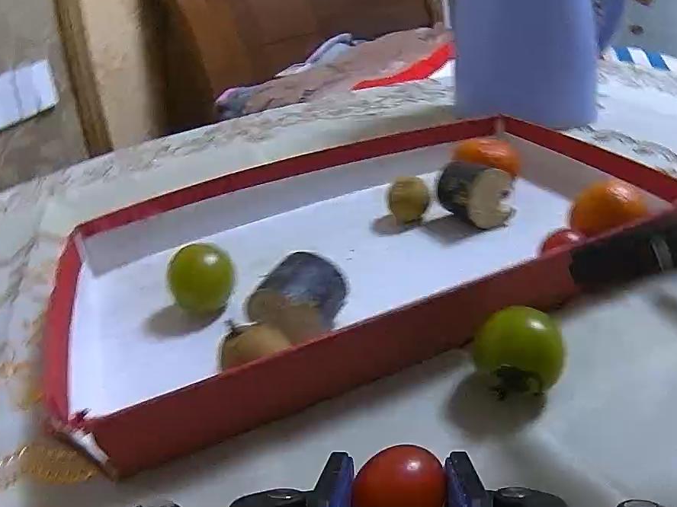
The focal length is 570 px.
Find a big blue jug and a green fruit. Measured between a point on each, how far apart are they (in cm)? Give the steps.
Big blue jug: pixel (532, 34), depth ≈ 46.5 cm
Green fruit: pixel (197, 272), depth ≈ 25.7 cm
Gap across the image ≈ 32.7 cm
Depth gap = 46.5 - 25.7 = 20.8 cm
Total distance = sqrt(gap across the image^2 + depth gap^2) = sqrt(32.7^2 + 20.8^2) = 38.8 cm
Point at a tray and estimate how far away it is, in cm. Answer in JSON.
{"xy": [422, 302], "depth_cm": 20.6}
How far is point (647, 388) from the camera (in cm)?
20.6
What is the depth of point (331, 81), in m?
1.186
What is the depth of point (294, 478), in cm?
18.5
